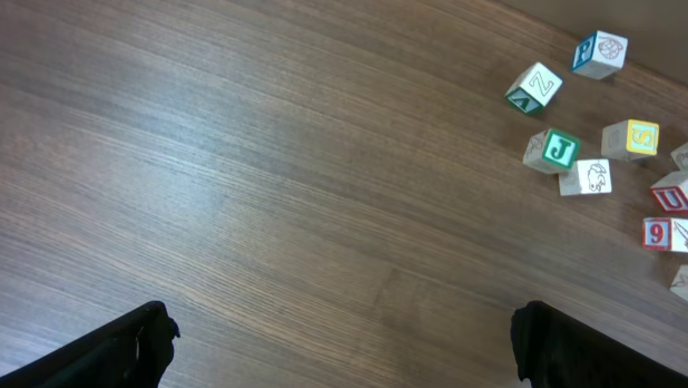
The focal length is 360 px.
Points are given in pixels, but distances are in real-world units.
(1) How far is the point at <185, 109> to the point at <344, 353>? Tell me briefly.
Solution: 0.265 m or so.
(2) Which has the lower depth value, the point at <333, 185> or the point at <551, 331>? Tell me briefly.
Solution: The point at <551, 331> sits closer.
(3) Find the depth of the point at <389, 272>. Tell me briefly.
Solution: 0.332 m or so.
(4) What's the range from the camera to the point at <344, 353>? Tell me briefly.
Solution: 0.324 m, roughly.
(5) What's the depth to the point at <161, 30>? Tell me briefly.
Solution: The point at <161, 30> sits about 0.339 m away.
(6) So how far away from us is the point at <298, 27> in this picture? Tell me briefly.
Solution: The point at <298, 27> sits about 0.348 m away.
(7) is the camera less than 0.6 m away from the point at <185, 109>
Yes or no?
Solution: yes
